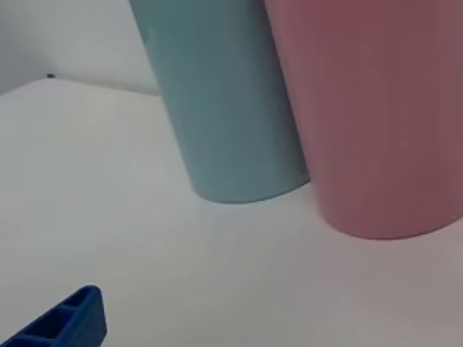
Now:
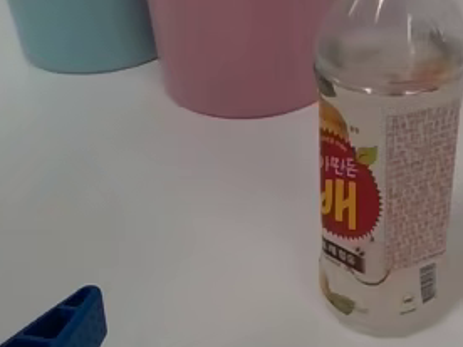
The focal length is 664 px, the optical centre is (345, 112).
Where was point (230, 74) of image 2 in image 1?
[381, 200]
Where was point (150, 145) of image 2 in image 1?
[313, 273]
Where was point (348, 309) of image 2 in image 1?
out of view
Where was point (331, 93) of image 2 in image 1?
out of view
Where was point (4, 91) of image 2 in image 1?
[178, 226]
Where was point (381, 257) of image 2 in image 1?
out of view
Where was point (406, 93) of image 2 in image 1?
out of view
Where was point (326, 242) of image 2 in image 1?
out of view
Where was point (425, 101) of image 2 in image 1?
out of view
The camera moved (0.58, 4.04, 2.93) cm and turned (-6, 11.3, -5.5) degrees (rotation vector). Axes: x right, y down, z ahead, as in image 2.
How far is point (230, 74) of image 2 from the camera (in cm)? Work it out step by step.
In image 1: (381, 200)
Lens distortion: small
With the camera's turn undone = (381, 200) rotated by (6, -11.3, 5.5) degrees = (244, 127)
Disparity in y = 127 - 74 = 53 px
Pixels from centre = 127 - 112 = 15 px
Depth = (focal length × move down - pixels from centre × move ahead) / disparity = (664 × 4.04 - 15 × 2.93) / 53 = (2682.56 - 43.95) / 53 = 2638.61 / 53 = 49.8 cm
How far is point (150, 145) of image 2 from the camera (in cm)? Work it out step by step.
In image 1: (313, 273)
Lens distortion: small
With the camera's turn undone = (313, 273) rotated by (6, -11.3, 5.5) degrees = (168, 195)
Disparity in y = 195 - 145 = 50 px
Pixels from centre = 195 - 112 = 83 px
Depth = (focal length × move down - pixels from centre × move ahead) / disparity = (664 × 4.04 - 83 × 2.93) / 50 = (2682.56 - 243.19) / 50 = 2439.37 / 50 = 48.8 cm
